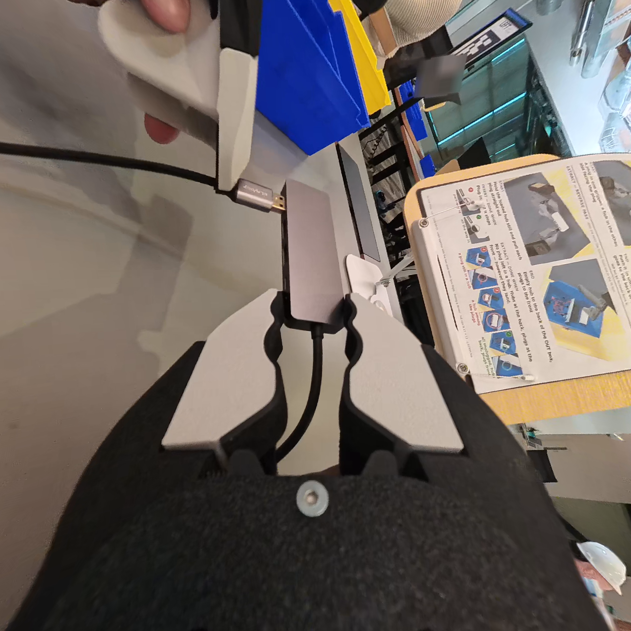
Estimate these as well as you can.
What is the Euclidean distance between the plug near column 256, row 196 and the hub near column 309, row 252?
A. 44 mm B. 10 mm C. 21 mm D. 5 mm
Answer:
A.
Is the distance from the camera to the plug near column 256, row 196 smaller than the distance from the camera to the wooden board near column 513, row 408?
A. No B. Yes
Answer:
B.
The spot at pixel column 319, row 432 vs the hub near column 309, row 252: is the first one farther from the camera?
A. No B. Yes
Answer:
B.
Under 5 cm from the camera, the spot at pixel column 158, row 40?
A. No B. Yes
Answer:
A.
